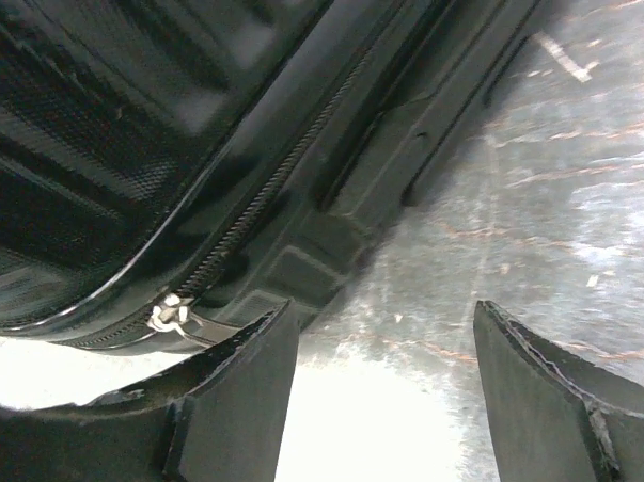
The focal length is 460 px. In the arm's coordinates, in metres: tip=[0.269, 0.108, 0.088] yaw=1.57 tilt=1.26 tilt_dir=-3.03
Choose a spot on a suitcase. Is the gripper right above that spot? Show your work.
Suitcase: at (192, 144)
Spot straight below the gripper: (439, 348)
Offset right in the image ≈ -0.046 m
Offset up in the image ≈ 0.043 m
Image right, in the arm's axes = (cos(yaw), sin(yaw)) = (cos(1.57), sin(1.57)) = (0.001, 1.000)
Image up, in the arm's axes = (-sin(yaw), cos(yaw)) = (-1.000, 0.001)
Move = offset right × image right + offset up × image up = -0.046 × (0.001, 1.000) + 0.043 × (-1.000, 0.001) = (-0.043, -0.046) m
Target = tip + move = (0.269, 0.108) + (-0.043, -0.046) = (0.226, 0.062) m
Distance to move = √((-0.043)² + (-0.046)²) = 0.063 m
Lined up (within 0.02 m)? 0.063 ≥ 0.02, so no
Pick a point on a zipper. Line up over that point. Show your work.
Zipper: at (167, 315)
Spot straight below the gripper: (439, 348)
Offset right in the image ≈ -0.074 m
Offset up in the image ≈ -0.001 m
Image right, in the arm's axes = (cos(yaw), sin(yaw)) = (cos(1.57), sin(1.57)) = (0.001, 1.000)
Image up, in the arm's axes = (-sin(yaw), cos(yaw)) = (-1.000, 0.001)
Move = offset right × image right + offset up × image up = -0.074 × (0.001, 1.000) + (-0.001) × (-1.000, 0.001) = (0.001, -0.074) m
Target = tip + move = (0.269, 0.108) + (0.001, -0.074) = (0.270, 0.034) m
Distance to move = √(0.001² + (-0.074)²) = 0.074 m
Lined up already (within 0.02 m)? 0.074 ≥ 0.02, so no
